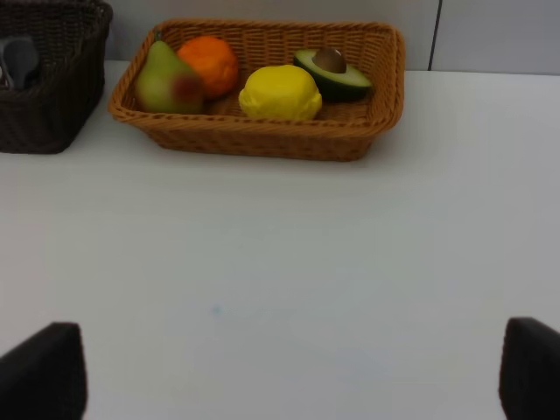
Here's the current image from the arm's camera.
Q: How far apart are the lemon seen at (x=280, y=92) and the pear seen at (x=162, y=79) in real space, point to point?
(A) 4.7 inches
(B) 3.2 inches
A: A
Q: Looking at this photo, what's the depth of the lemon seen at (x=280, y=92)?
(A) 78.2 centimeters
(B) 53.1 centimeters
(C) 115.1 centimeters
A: B
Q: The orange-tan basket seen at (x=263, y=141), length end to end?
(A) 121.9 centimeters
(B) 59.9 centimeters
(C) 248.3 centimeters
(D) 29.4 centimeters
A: D
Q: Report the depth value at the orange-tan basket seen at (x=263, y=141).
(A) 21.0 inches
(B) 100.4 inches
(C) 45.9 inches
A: A
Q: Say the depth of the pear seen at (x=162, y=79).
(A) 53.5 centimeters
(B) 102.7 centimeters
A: A
